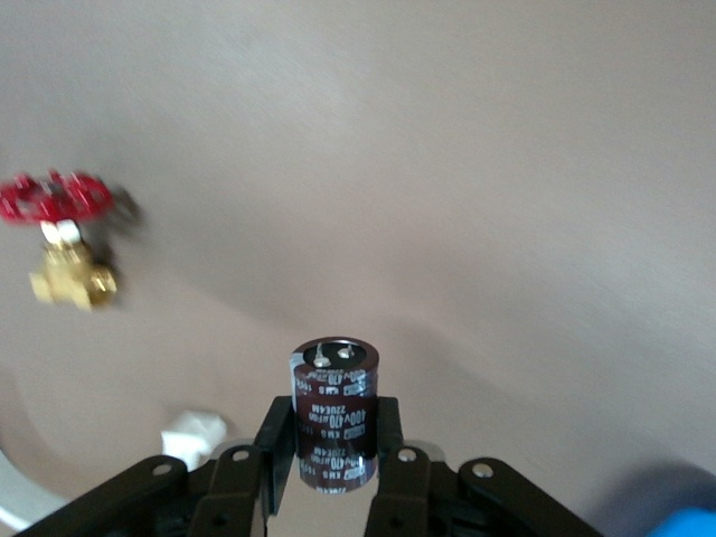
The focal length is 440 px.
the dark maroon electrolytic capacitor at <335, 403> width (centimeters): 3
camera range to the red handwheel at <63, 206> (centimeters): 21
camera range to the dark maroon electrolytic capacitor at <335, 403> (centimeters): 14
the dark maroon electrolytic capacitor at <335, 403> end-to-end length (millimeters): 52
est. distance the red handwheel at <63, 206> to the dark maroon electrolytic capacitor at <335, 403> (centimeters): 18
